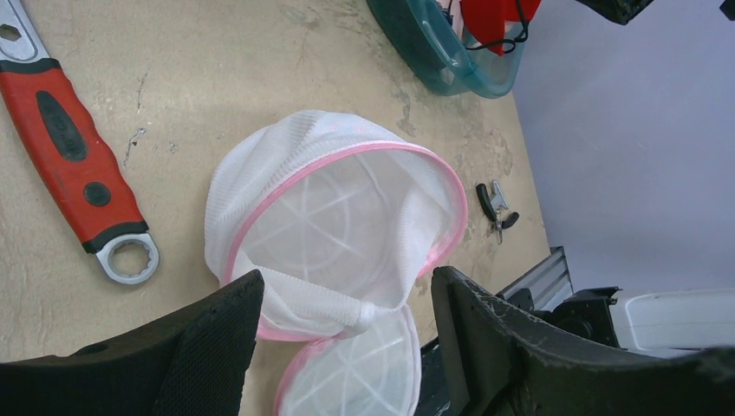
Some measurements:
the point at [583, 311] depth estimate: 41 centimeters
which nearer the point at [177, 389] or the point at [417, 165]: The point at [177, 389]
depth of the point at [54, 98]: 20 centimeters
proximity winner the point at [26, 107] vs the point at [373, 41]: The point at [26, 107]
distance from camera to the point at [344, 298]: 24 centimeters
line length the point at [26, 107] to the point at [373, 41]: 33 centimeters
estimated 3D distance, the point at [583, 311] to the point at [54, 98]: 49 centimeters
